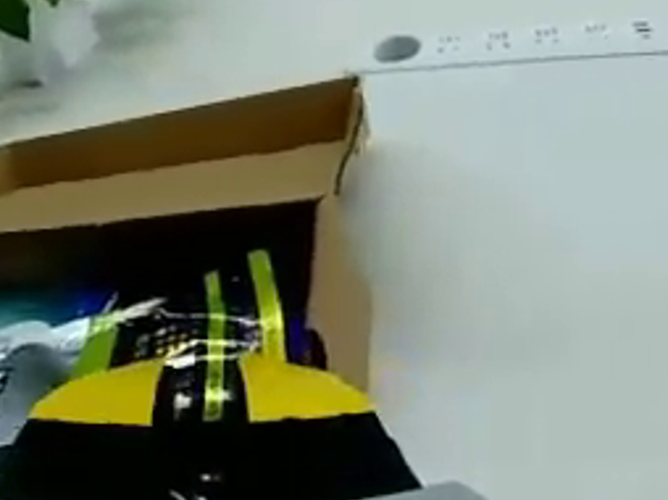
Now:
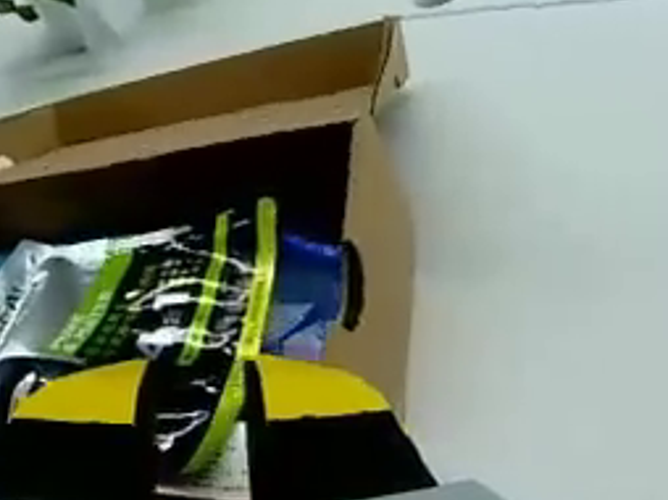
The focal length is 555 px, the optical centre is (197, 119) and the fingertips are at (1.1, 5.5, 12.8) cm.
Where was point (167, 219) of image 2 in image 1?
[130, 272]
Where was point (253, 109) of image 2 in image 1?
[217, 161]
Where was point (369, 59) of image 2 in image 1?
[336, 116]
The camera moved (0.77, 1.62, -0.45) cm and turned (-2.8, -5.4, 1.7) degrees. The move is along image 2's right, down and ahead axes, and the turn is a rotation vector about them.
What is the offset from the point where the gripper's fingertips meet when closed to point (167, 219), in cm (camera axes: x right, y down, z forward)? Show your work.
Same point in image 1: (130, 272)
Lens distortion: too large to triangulate
Depth ≈ 27.1 cm
Right of the camera = (x − centre x) × depth / focal length = (167 − 197) × 27.1 / 555 = -1.5 cm
Down from the camera = (y − centre y) × depth / focal length = (219 − 119) × 27.1 / 555 = 4.9 cm
From the fingertips = (right, down, depth) − fingertips = (-1.5, 4.9, 27.1) − (1.1, 5.5, 12.8) = (-2.6, -0.6, 14.3) cm
Would the fingertips close on that exact spot? no
